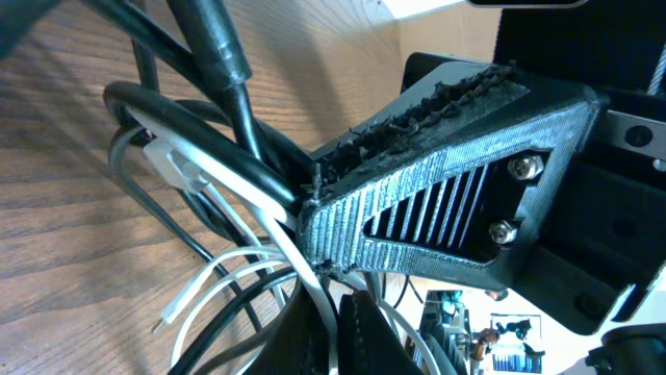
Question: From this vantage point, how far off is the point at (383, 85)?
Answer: 0.759 meters

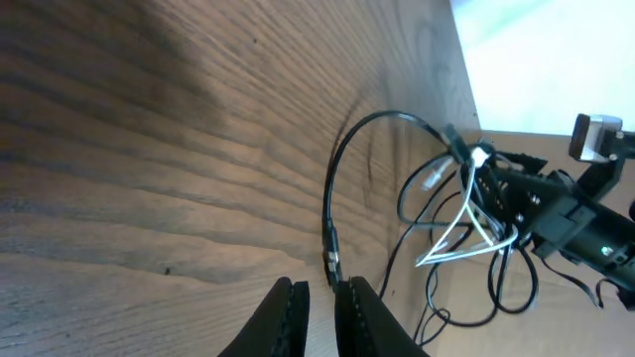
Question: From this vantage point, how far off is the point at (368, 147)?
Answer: 0.290 meters

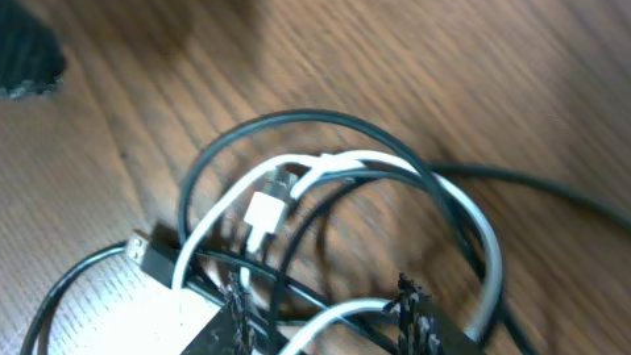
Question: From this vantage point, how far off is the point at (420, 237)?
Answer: 0.183 meters

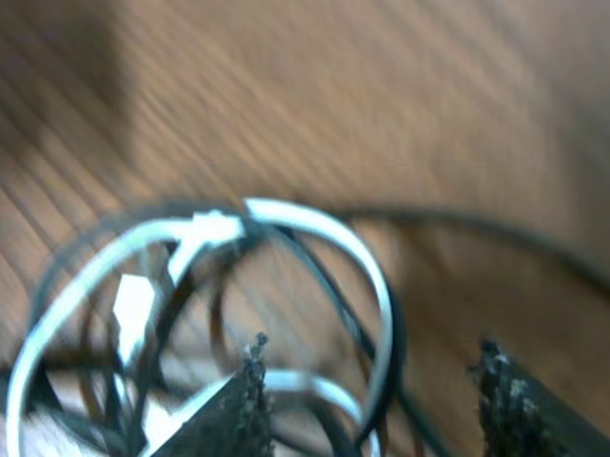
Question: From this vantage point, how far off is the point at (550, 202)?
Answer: 0.165 meters

